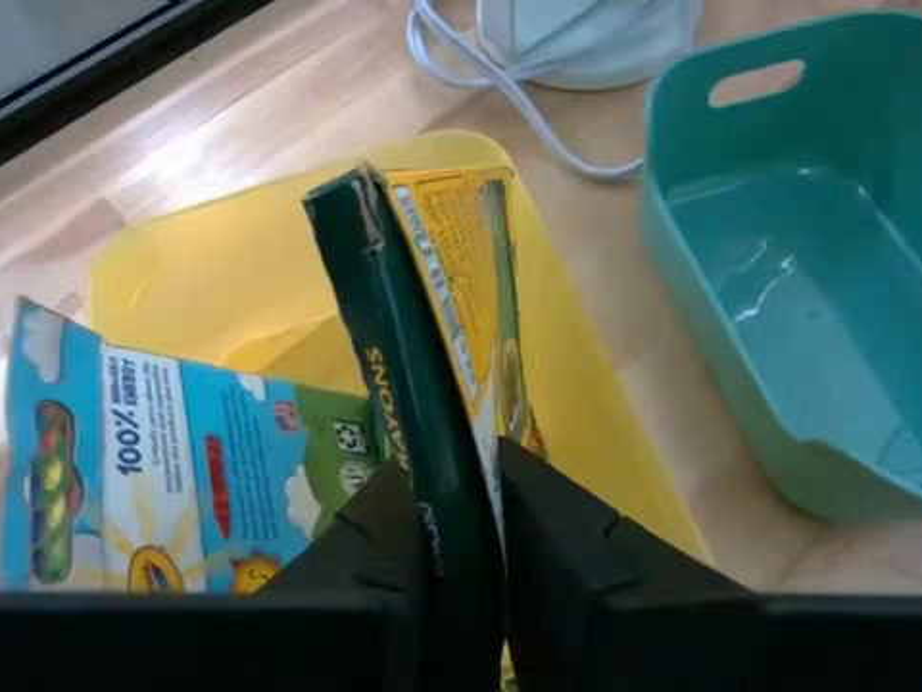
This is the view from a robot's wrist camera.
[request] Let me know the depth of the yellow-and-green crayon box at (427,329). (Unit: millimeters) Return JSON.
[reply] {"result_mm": 72}
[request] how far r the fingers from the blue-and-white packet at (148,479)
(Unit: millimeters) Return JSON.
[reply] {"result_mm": 71}
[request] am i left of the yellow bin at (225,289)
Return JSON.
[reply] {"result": false}
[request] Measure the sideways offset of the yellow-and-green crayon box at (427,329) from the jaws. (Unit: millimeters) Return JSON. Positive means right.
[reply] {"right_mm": -7}
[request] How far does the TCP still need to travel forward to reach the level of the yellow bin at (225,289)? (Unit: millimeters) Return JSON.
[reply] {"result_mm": 141}
